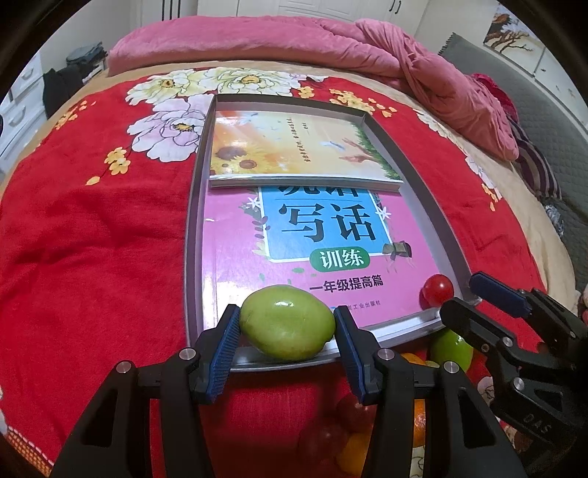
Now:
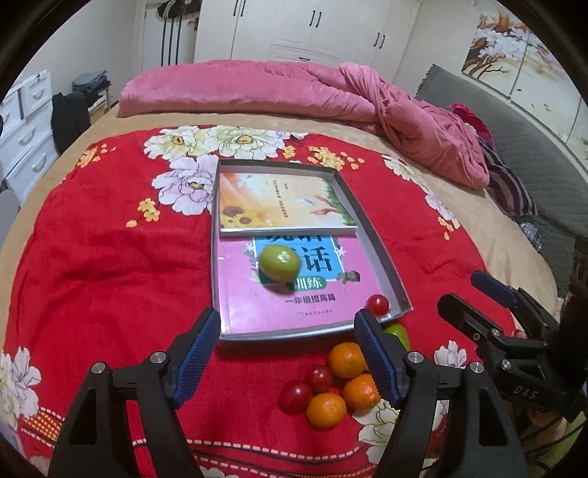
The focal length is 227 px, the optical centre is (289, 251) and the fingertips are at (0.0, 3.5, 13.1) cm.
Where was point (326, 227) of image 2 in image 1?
[364, 178]
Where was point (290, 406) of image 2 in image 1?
[314, 453]
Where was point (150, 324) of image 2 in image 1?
[101, 326]
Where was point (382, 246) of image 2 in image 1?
[437, 209]
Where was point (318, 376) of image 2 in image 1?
[356, 409]
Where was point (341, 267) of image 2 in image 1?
[387, 236]
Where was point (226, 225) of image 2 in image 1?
[218, 171]
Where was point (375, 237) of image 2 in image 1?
[428, 196]
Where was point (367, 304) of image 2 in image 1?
[425, 288]
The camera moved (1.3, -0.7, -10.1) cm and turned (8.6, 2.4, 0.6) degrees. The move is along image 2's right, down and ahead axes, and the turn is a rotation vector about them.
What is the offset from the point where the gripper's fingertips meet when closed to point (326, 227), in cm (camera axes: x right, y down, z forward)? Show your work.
Same point in image 1: (364, 178)
Lens distortion: too large to triangulate
Estimated depth ~ 32.6 cm
Right of the camera = (x - centre x) * depth / focal length = (326 - 289) * 32.6 / 227 = 5.3 cm
Down from the camera = (y - centre y) * depth / focal length = (227 - 251) * 32.6 / 227 = -3.4 cm
Offset = (right, down, depth) - fingertips = (5.3, -3.4, 32.6) - (0.0, 3.5, 13.1) = (5.3, -6.9, 19.5) cm
If I closed now, would that point be between the fingertips? no
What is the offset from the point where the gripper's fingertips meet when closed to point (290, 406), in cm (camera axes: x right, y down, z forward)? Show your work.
Same point in image 1: (314, 453)
Lens distortion: too large to triangulate
Estimated depth ~ 17.6 cm
Right of the camera ~ 0.1 cm
Down from the camera ~ 14.4 cm
Offset = (right, down, depth) - fingertips = (0.1, 14.4, 17.6) - (0.0, 3.5, 13.1) = (0.1, 10.9, 4.5) cm
If I closed now, would that point be between the fingertips? no
